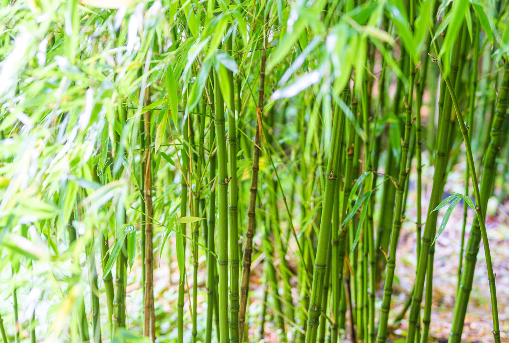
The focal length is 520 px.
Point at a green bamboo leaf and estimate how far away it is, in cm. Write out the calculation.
Pixel: (360, 223)
Edge pixels: (351, 253), (370, 190)
Apparent size = √((370 − 351)² + (253 − 190)²) = 66 px
Physical size ≈ 13.0 cm
Depth = focal length × physical size / apparent size = 520 × 13.0 / 66 = 102.4 cm
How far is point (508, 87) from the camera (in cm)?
98.5
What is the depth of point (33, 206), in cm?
66.8
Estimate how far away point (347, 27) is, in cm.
61.2
